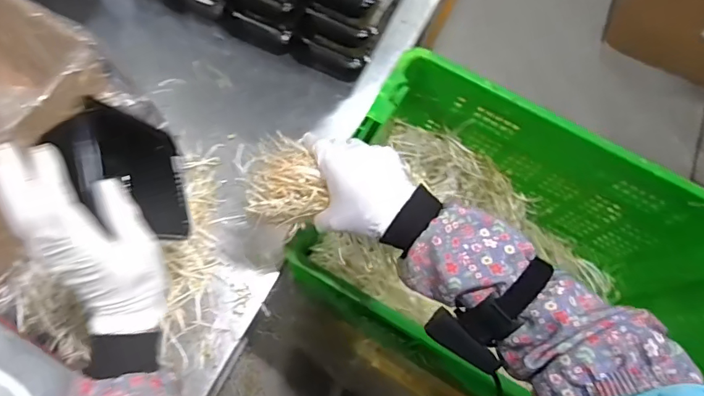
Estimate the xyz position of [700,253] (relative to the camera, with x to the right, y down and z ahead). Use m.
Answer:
(0.548, 0.092, 0.833)

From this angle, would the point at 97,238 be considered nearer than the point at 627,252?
Yes

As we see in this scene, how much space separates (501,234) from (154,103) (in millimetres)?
570

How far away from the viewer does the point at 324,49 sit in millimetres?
781

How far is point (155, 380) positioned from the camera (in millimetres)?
350

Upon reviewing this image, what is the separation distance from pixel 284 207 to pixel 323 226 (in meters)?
0.045

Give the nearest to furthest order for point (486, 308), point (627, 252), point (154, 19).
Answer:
point (486, 308)
point (154, 19)
point (627, 252)

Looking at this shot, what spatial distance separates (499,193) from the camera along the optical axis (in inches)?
35.27

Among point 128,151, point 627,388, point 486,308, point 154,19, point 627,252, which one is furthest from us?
point 627,252

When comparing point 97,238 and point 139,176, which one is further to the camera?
point 139,176

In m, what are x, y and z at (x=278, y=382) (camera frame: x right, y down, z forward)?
(-0.222, 0.547, 1.365)

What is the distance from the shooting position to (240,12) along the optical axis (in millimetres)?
757

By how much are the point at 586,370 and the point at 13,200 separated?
447mm

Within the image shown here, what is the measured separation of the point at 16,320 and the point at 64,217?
0.400 meters

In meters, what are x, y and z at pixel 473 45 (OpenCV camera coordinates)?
(0.515, -0.664, 2.182)

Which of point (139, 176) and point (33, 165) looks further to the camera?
point (139, 176)

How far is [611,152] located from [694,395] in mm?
480

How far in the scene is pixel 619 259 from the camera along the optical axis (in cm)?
95.4

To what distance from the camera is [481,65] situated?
2.193m

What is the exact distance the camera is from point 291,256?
609mm

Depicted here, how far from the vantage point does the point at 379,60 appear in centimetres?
83.1

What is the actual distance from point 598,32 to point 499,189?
5.637 ft

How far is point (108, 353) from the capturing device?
36.6 centimetres
